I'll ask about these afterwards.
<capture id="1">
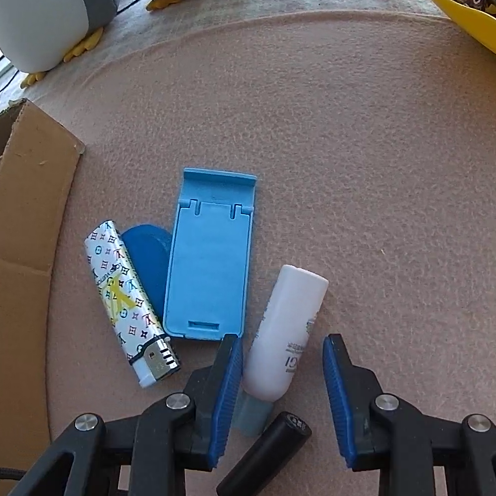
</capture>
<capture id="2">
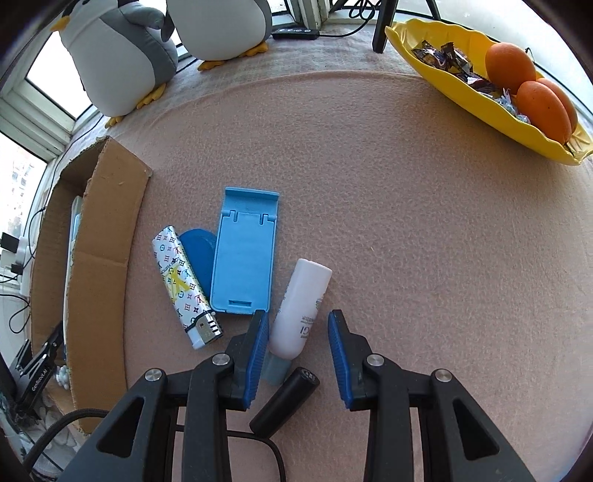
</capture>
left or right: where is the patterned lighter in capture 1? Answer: left
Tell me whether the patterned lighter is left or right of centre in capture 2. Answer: left
